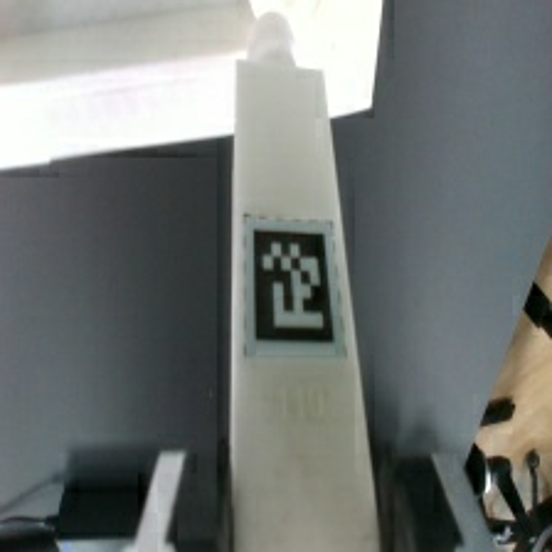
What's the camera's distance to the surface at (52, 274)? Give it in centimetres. That's 29.0 cm.
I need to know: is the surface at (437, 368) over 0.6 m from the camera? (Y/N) N
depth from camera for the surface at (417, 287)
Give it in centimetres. I'd estimate 33.3 cm.
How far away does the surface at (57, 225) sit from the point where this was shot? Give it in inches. 10.6 in or so.
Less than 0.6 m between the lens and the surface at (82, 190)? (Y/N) Y
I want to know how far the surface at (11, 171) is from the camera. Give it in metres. It's roughly 0.248 m from the lens.
